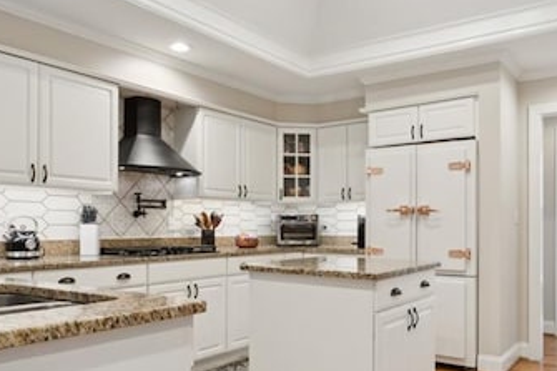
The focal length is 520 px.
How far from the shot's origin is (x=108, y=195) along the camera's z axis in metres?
4.09

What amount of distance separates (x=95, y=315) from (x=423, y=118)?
360 centimetres

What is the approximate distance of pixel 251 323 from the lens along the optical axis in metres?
2.74

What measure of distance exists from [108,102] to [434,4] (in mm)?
2436

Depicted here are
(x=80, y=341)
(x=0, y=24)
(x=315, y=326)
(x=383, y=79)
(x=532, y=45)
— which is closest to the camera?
(x=80, y=341)

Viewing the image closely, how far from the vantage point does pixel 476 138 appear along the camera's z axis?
158 inches

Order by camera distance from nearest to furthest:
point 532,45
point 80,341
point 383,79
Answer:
1. point 80,341
2. point 532,45
3. point 383,79

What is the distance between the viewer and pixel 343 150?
5.18 m

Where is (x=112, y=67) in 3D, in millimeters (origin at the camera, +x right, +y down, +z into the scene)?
(-1166, -819, 3772)

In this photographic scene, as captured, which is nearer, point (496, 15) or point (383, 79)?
point (496, 15)

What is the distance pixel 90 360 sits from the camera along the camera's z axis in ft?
3.79

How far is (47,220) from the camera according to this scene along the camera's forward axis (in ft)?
11.9

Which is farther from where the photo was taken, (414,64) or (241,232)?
(241,232)

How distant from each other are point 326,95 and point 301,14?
1.22m

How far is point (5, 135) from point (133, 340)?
2381mm

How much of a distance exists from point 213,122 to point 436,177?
196cm

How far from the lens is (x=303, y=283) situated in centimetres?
259

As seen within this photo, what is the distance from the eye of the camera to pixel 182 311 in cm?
134

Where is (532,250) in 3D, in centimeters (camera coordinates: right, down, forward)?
(215, 55, 424)

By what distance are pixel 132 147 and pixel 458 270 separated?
107 inches

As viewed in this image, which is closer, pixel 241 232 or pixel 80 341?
pixel 80 341

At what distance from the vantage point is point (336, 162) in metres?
5.21

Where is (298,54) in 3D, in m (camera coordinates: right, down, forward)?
(0.18, -1.10, 4.48)
